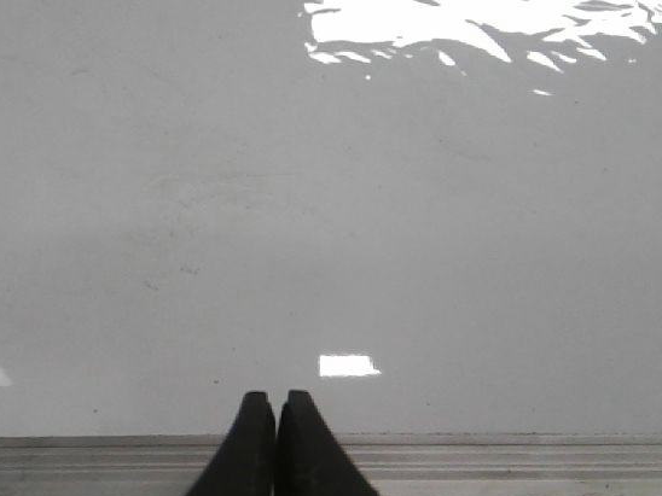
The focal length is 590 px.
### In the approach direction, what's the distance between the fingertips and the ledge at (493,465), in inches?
1.6in

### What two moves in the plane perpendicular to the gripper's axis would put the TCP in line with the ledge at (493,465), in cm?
right by 6.3cm / down by 4.1cm

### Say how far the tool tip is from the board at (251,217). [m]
0.081m

